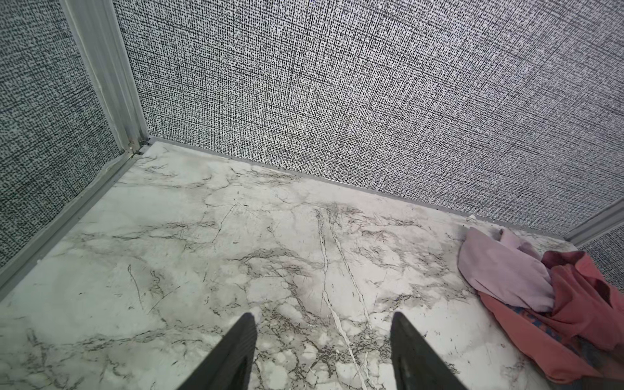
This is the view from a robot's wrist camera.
How far forward until the jaws are level with the pale pink cloth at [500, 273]? [mm] 221 millimetres
To center the gripper on the pale pink cloth, go left or right? right
